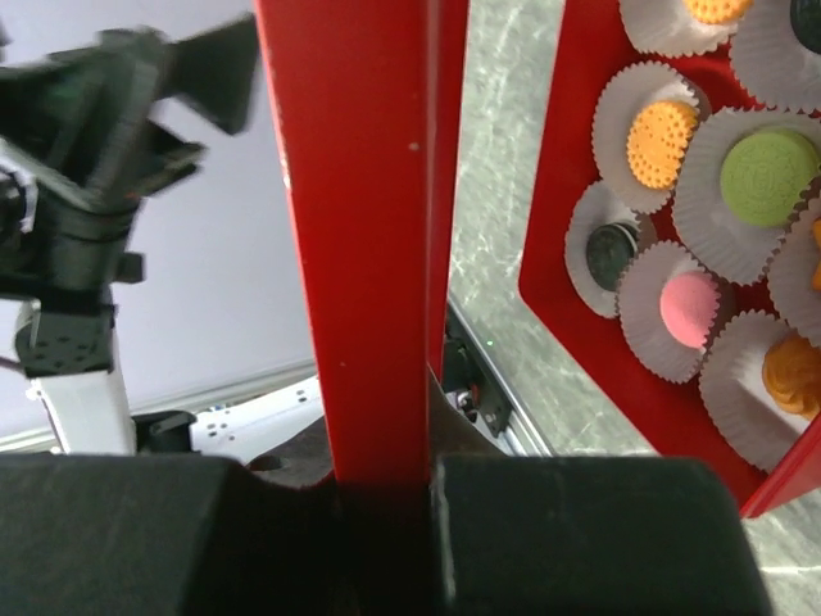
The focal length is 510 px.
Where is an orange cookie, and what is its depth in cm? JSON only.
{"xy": [662, 128], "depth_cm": 27.6}
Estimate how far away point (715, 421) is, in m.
0.276
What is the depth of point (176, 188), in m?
0.663
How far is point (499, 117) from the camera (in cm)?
46.0
